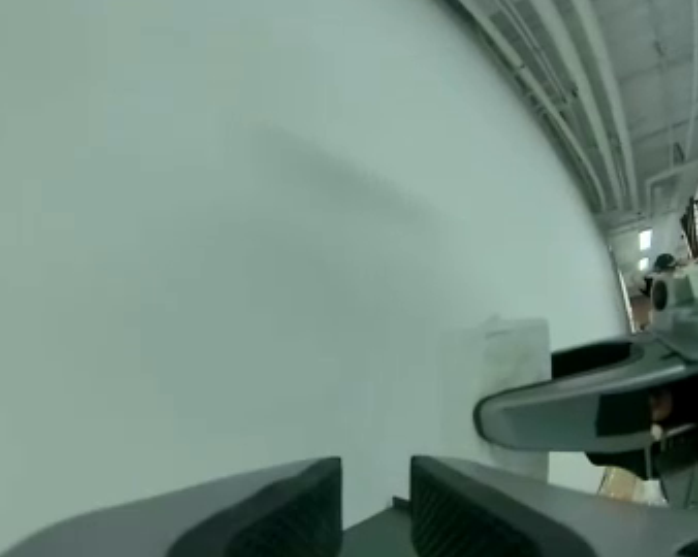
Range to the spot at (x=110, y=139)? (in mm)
184 mm
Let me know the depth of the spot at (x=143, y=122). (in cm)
20.3 cm
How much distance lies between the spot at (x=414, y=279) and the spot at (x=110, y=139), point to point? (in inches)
12.3 in
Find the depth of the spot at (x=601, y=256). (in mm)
2291 mm
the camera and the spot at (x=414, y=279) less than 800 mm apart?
yes
